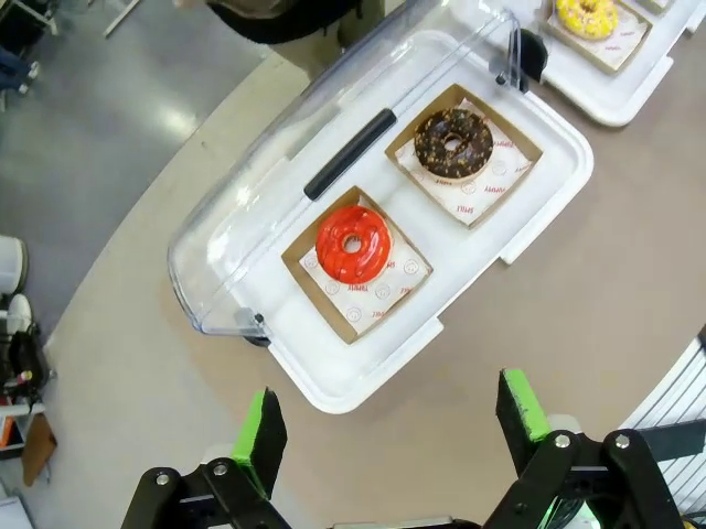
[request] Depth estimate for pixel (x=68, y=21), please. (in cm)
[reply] Roughly 204.7 centimeters from the viewpoint.
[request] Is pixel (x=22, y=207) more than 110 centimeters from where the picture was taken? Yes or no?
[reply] yes
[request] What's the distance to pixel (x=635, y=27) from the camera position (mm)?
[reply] Maybe 436 millimeters.
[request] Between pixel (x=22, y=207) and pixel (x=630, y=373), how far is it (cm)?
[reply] They're about 267.7 centimeters apart.
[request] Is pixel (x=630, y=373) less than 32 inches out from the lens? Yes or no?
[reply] yes
